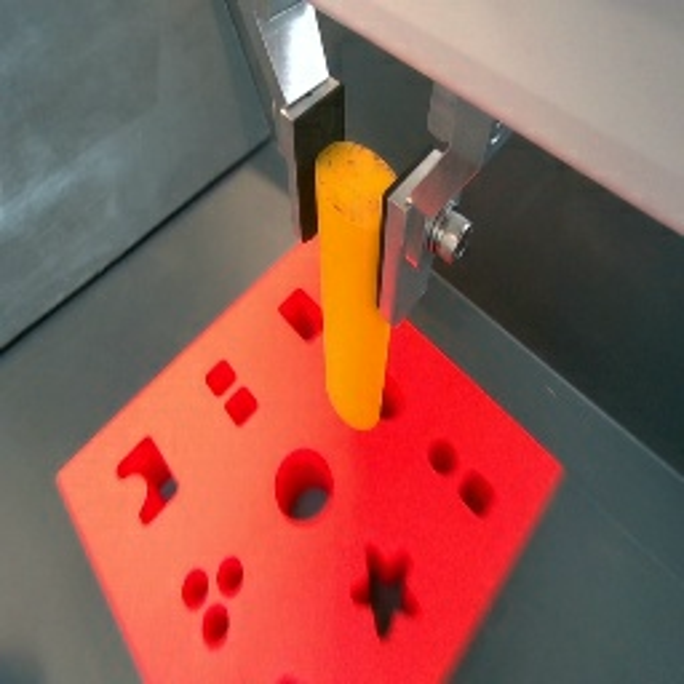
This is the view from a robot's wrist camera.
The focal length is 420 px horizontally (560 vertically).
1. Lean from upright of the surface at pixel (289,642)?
88 degrees.
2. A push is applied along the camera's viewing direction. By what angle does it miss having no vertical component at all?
55 degrees.
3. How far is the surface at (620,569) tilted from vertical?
90 degrees.
